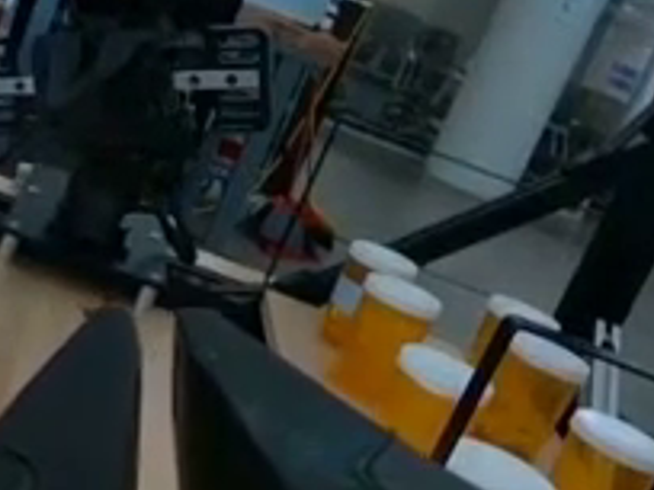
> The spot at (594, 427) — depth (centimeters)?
roughly 54.3 cm
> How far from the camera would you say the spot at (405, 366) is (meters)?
roughly 0.520 m
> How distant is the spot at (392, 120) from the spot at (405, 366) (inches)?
roughly 201.7 in
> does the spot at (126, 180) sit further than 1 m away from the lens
no
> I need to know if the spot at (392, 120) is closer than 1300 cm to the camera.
yes
